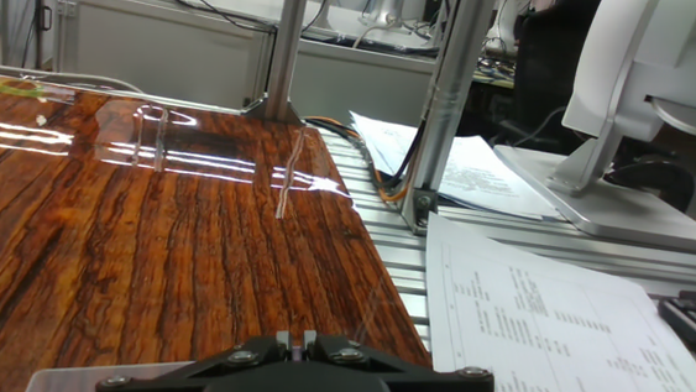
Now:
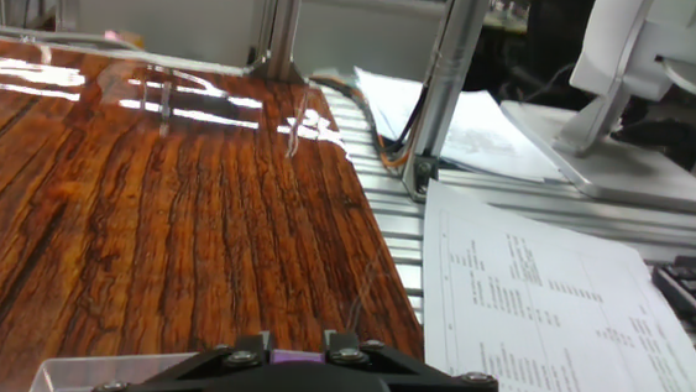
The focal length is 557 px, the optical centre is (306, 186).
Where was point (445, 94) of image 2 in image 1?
[443, 128]
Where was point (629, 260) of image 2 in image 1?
[633, 294]
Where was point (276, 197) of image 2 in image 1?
[275, 226]
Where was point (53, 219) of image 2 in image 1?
[49, 243]
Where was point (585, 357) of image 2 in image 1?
[598, 387]
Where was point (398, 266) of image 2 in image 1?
[402, 295]
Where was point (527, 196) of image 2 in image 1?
[526, 231]
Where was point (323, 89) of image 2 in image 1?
[319, 130]
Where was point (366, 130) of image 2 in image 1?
[363, 167]
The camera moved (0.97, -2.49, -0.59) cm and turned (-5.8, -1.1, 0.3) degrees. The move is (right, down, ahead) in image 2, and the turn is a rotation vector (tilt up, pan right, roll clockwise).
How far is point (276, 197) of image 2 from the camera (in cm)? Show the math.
Match in image 1: (275, 226)
Lens distortion: small
Corrected for the turn = (275, 226) rotated by (5.8, 1.1, -0.3) degrees = (286, 170)
Parallax in y = 170 - 197 = -27 px
Pixels from centre = 170 - 186 = -16 px
Depth = (focal length * move down - pixels from centre * move ahead) / parallax = (557 * (-2.49) - (-16) * (-0.59)) / (-27) = (-1386.93 - 9.44) / (-27) = -1396.37 / (-27) = 51.7 cm
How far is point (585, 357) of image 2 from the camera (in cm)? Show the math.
Match in image 1: (598, 387)
Lens distortion: small
Corrected for the turn = (598, 387) rotated by (5.8, 1.1, -0.3) degrees = (603, 325)
Parallax in y = 325 - 357 = -32 px
Pixels from centre = 325 - 186 = 139 px
Depth = (focal length * move down - pixels from centre * move ahead) / parallax = (557 * (-2.49) - 139 * (-0.59)) / (-32) = (-1386.93 - (-82.01)) / (-32) = -1304.92 / (-32) = 40.8 cm
